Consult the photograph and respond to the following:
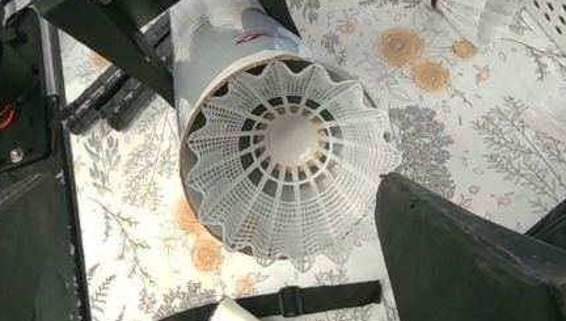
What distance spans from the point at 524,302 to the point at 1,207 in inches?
3.75

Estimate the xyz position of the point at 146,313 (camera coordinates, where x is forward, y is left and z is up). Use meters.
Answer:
(0.486, 0.118, -0.131)

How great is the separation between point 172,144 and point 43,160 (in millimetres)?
139

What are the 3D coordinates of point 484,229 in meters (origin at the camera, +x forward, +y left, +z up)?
(0.107, -0.035, -0.012)

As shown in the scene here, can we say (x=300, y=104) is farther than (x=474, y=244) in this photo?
Yes

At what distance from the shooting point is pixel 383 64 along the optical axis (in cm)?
52.2

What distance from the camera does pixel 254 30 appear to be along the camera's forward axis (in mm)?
224

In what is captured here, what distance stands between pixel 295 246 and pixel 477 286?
9.8cm

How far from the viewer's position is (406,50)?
1.717 ft

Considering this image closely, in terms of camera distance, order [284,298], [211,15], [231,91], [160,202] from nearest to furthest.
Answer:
[231,91], [211,15], [284,298], [160,202]

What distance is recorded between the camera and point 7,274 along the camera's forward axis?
4.47 inches

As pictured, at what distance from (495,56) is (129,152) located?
1.131 feet

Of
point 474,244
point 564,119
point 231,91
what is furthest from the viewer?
point 564,119

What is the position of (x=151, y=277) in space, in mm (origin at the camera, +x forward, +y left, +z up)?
(496, 116, -102)

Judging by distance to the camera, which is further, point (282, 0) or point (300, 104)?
point (282, 0)

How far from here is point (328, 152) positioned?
0.195m

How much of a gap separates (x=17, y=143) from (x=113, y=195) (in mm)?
127

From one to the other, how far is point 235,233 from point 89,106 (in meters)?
0.414

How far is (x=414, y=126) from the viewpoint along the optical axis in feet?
1.633

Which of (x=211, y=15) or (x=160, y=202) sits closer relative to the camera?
(x=211, y=15)

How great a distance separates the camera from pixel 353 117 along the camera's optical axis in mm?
180

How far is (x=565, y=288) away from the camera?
0.080 meters

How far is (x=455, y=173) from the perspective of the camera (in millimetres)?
478
